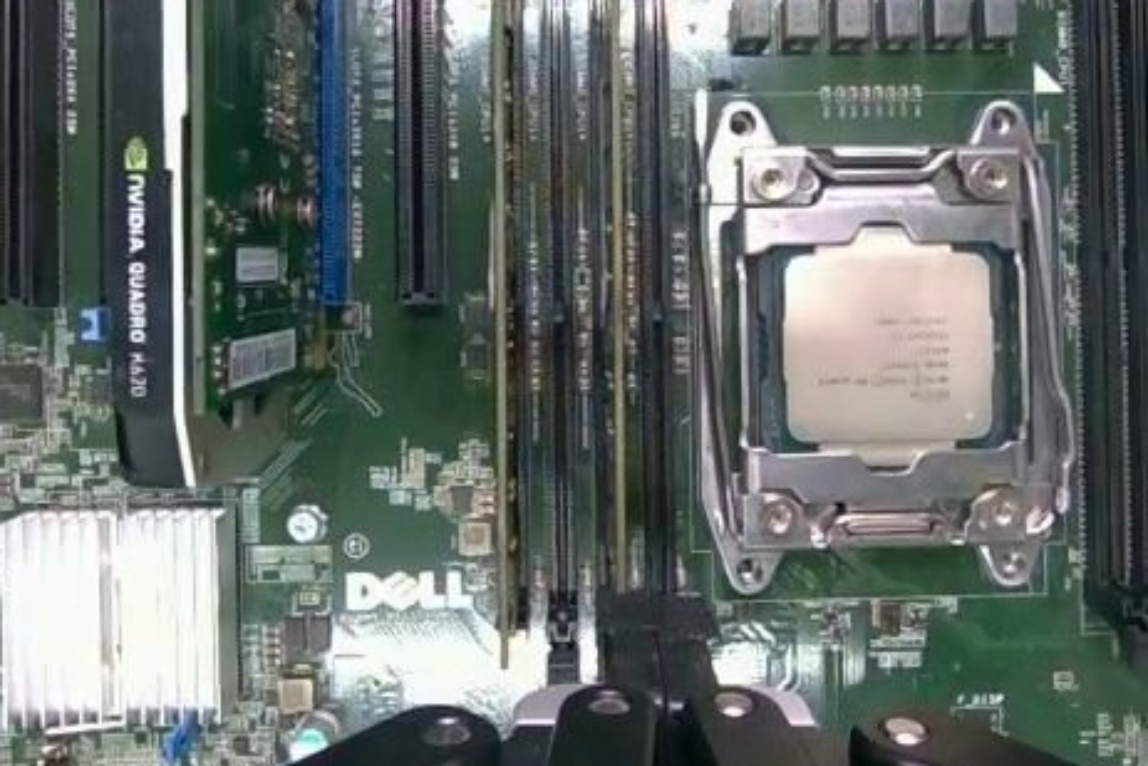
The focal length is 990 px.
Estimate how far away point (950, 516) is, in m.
0.203
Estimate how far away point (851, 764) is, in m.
0.105
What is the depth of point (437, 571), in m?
0.206
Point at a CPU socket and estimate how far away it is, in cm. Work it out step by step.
Location: (883, 335)
Endpoints: (878, 146), (886, 543)
Apparent size = sqrt((886 - 878)^2 + (543 - 146)^2) = 397 px
Physical size ≈ 8.2 cm
Depth = focal length * physical size / apparent size = 990 * 8.2 / 397 = 20.4 cm
